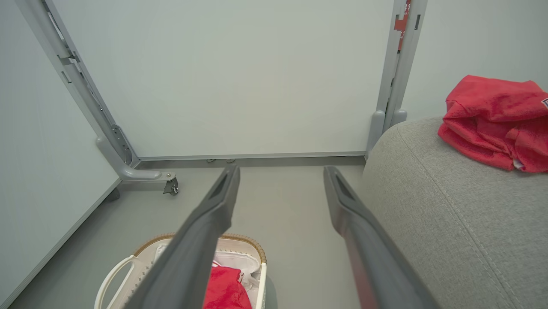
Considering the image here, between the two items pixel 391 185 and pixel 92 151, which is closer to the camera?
pixel 391 185

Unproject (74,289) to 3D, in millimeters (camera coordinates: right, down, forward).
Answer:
(-544, 369, 540)

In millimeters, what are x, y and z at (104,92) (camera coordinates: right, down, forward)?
(-602, -220, 730)

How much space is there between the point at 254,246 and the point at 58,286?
1.969ft

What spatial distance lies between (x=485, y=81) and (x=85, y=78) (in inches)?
40.65

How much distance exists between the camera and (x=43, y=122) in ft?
1.755

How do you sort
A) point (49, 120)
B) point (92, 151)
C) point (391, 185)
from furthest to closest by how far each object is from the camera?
point (92, 151), point (49, 120), point (391, 185)

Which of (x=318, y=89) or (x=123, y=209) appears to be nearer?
(x=318, y=89)

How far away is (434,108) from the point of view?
0.656m

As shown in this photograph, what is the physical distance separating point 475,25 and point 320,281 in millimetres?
765

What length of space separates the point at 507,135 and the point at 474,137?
0.110 ft

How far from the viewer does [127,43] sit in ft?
2.060

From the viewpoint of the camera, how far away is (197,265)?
0.066m

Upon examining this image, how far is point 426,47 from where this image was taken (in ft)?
1.855

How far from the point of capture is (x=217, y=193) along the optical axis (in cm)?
9.3

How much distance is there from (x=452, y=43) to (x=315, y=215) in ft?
2.020

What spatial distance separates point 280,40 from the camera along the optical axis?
0.592m

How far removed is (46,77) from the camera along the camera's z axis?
0.540 metres

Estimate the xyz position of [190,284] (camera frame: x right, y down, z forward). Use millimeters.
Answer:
(-24, 38, 60)

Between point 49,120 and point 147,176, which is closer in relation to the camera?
point 49,120

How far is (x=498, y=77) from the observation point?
580 millimetres

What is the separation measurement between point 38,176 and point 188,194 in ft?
1.355

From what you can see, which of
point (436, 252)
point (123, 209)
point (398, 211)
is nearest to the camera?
point (436, 252)
